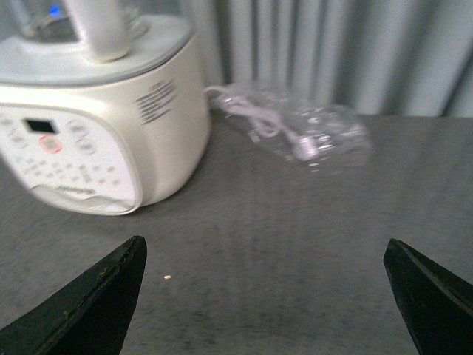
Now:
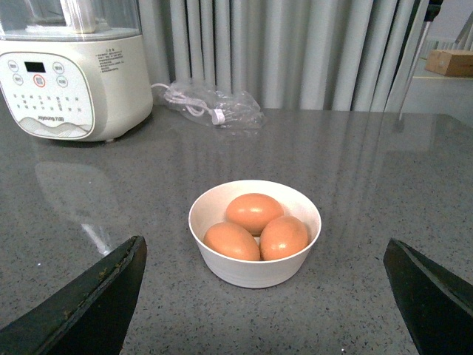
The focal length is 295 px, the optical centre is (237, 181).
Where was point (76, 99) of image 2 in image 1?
[110, 169]
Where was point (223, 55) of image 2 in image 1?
[307, 45]
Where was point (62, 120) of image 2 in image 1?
[92, 193]
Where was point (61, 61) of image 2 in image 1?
[82, 118]
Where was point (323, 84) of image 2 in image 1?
[451, 81]
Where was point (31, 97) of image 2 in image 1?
[41, 163]
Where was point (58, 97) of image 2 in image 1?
[82, 166]
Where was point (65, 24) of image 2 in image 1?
[77, 39]
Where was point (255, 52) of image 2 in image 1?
[352, 36]
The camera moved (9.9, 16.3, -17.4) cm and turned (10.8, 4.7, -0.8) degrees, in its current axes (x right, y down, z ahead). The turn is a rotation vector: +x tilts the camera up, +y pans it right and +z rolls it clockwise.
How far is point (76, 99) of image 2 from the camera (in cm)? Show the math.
In image 1: (110, 169)
Lens distortion: small
With the camera's turn undone = (110, 169) rotated by (-10.8, -4.7, 0.8) degrees = (79, 224)
Shift in y = 224 − 99 = 125 px
Pixels from centre = 224 − 181 = 43 px
Depth = (focal length × move down − pixels from centre × move ahead) / shift = (295 × 16.3 − 43 × (-17.4)) / 125 = (4808.5 − (-748.2)) / 125 = 5556.7 / 125 = 44.5 cm
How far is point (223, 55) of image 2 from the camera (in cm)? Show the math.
In image 1: (307, 45)
Lens distortion: small
With the camera's turn undone = (307, 45) rotated by (-10.8, -4.7, 0.8) degrees = (280, 110)
Shift in x = 280 − 223 = 57 px
Pixels from centre = 280 − 237 = 43 px
Depth = (focal length × move right − pixels from centre × move ahead) / shift = (295 × 9.9 − 43 × (-17.4)) / 57 = (2920.5 − (-748.2)) / 57 = 3668.7 / 57 = 64.4 cm
